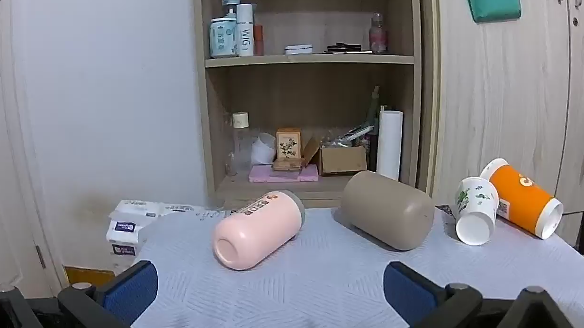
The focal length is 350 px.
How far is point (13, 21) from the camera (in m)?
1.008
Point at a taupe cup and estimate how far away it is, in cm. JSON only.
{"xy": [388, 209], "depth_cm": 39.4}
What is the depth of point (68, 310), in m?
0.076
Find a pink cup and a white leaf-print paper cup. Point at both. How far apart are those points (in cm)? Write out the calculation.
Pink cup: pixel (257, 230), depth ≈ 37.2 cm
White leaf-print paper cup: pixel (475, 210), depth ≈ 38.6 cm
Difference across the image ≈ 27.1 cm
Depth difference = 38.6 − 37.2 = 1.4 cm
Total distance = √(difference across the image² + depth difference²) = √(27.1² + 1.4²) = 27.1 cm
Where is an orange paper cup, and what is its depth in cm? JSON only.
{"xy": [522, 198], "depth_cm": 41.1}
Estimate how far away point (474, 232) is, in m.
0.397
